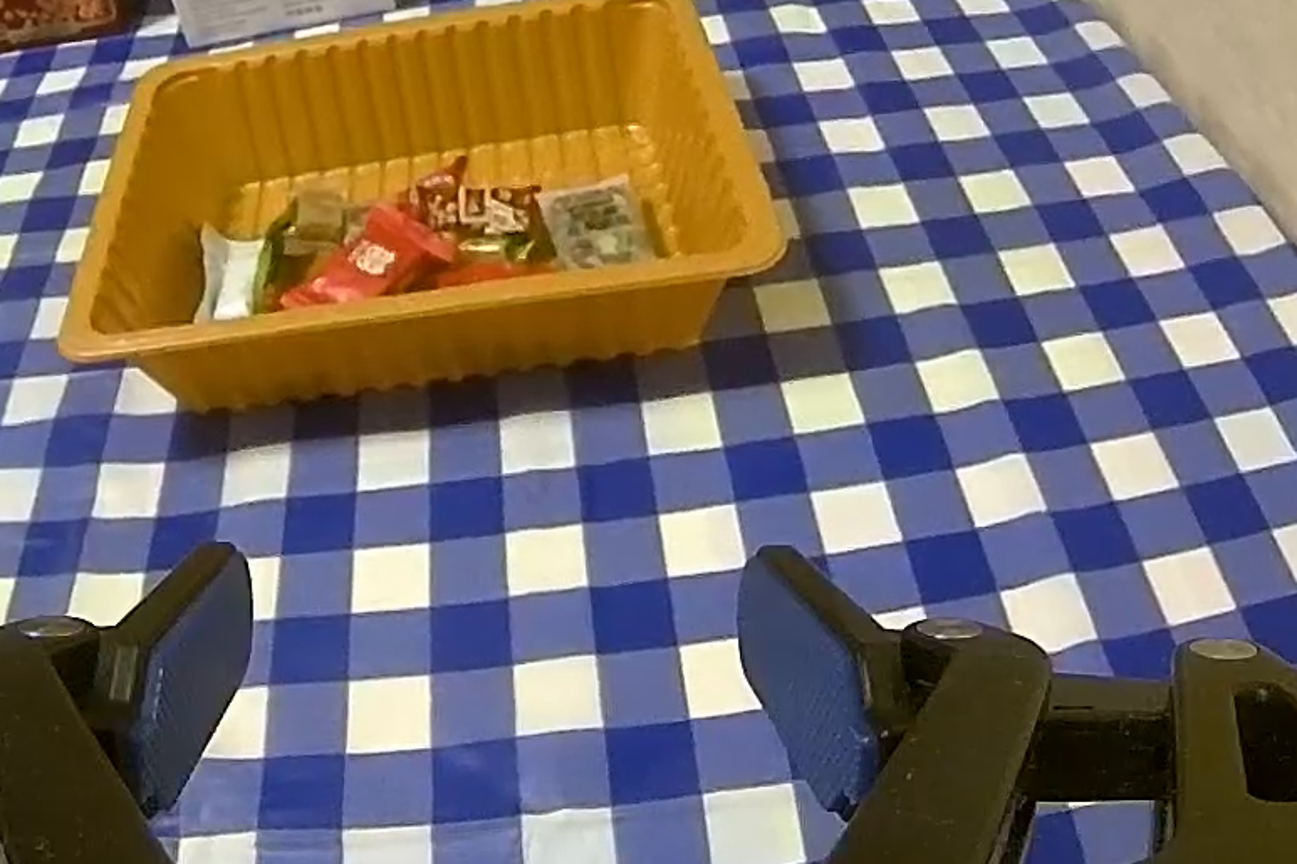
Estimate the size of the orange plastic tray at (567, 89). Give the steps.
Physical span ≈ 27.2 cm
Opposite edges: (88, 246), (753, 153)
Span in the image = √((753 − 88)² + (246 − 153)²) = 671 px
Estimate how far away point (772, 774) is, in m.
0.351
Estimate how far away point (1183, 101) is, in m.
0.572
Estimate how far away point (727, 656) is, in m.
0.388
